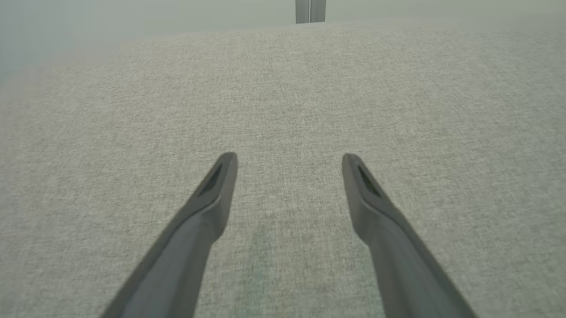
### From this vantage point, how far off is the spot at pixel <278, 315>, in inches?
The depth is 4.6 in.

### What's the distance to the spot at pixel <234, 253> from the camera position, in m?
Roughly 0.132 m.

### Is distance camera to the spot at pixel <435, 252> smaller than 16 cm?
Yes

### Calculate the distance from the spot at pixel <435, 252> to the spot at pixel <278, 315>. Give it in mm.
It comes to 80 mm.

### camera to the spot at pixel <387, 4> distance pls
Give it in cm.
Looks like 61.6 cm.

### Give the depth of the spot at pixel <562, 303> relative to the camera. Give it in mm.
113 mm, roughly.

